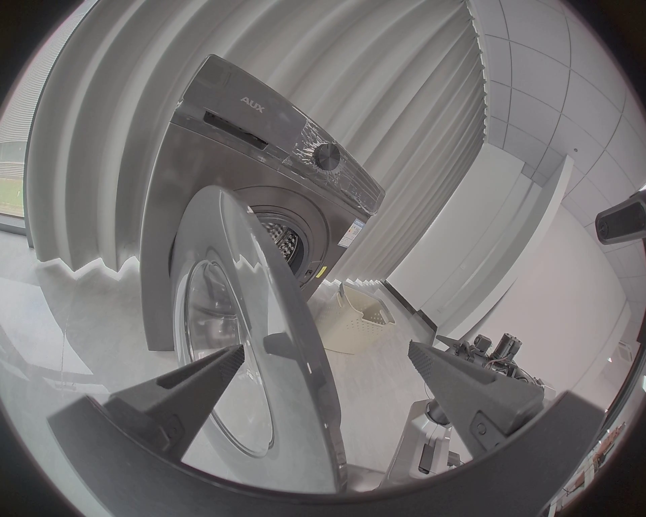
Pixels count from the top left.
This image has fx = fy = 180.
point (453, 225) depth (from camera) - 2.19 m
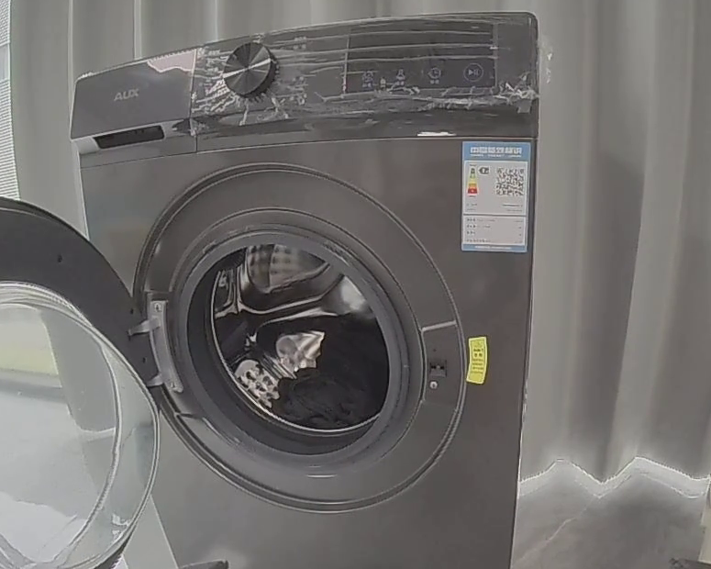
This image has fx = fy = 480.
point (699, 127) depth (from camera) - 0.74 m
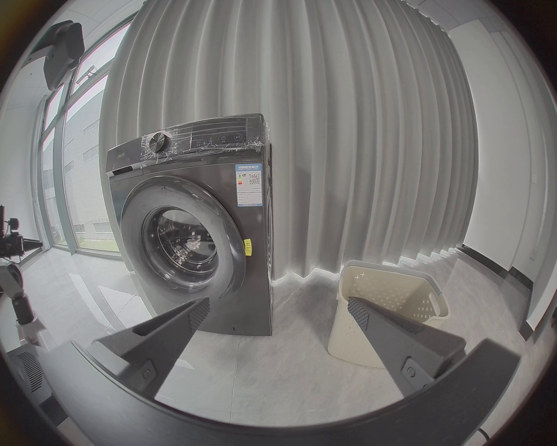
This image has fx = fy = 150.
point (146, 287) depth (from camera) - 0.50 m
